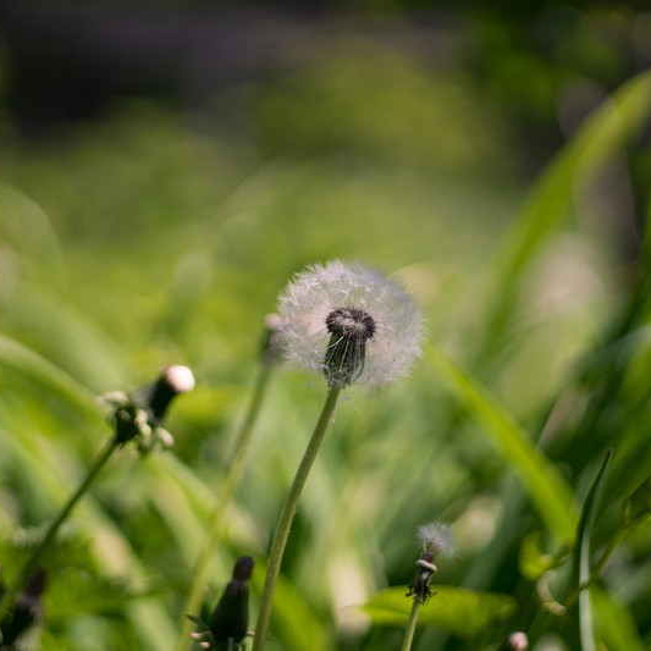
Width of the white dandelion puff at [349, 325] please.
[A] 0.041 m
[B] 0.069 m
A

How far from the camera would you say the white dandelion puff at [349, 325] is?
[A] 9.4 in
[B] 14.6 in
B

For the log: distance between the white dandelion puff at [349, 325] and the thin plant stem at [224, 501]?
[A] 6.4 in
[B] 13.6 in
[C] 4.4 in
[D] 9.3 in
C

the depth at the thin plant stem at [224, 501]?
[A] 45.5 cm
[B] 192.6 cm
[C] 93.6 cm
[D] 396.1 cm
A

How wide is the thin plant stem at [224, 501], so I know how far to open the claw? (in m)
0.004 m

